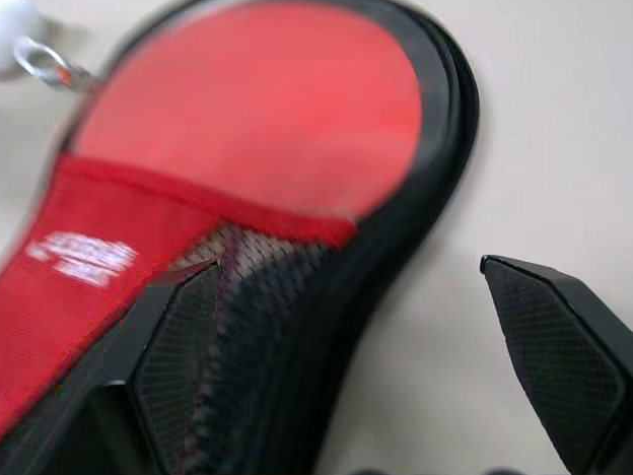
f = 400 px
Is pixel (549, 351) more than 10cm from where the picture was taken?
nope

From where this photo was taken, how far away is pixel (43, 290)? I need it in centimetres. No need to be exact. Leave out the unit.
14

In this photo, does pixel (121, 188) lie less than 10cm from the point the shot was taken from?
nope

